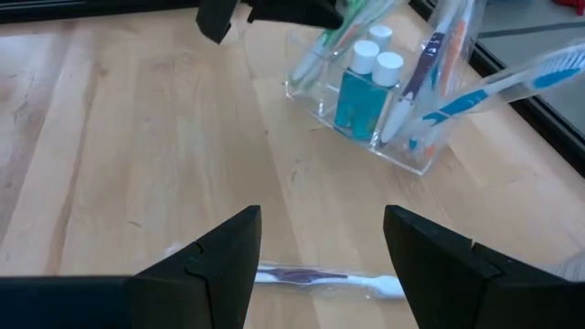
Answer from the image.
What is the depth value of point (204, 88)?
Around 36.0 centimetres.
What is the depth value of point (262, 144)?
Around 30.8 centimetres.
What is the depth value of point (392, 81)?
Around 24.6 centimetres.
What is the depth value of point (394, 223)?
Around 9.6 centimetres.
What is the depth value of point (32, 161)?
Around 28.7 centimetres.
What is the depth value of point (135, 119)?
Around 32.5 centimetres.
